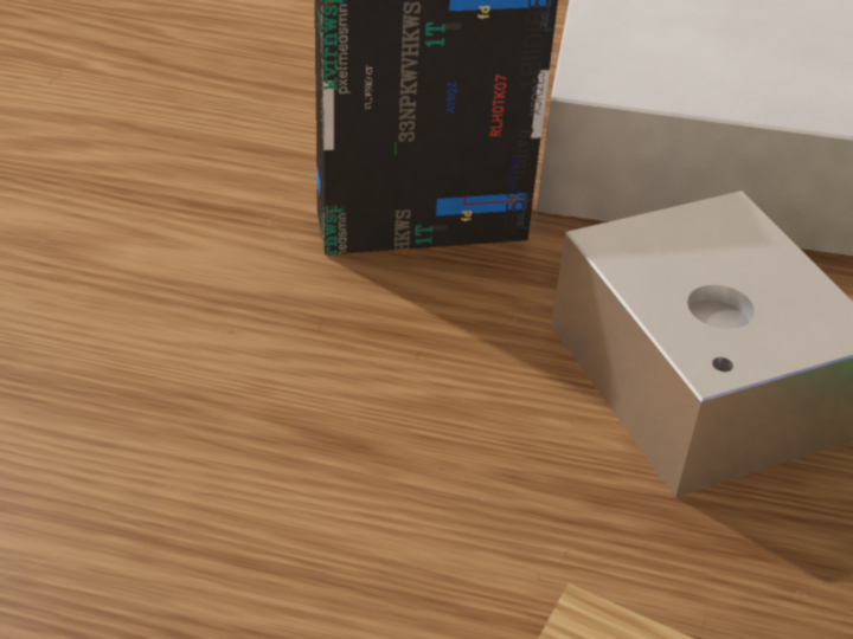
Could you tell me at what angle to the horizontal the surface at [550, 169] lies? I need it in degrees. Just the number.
90
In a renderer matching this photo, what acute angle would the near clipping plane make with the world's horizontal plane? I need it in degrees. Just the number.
48
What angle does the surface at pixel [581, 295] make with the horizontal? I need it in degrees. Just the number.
90
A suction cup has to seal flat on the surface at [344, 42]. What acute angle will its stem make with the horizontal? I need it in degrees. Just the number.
0
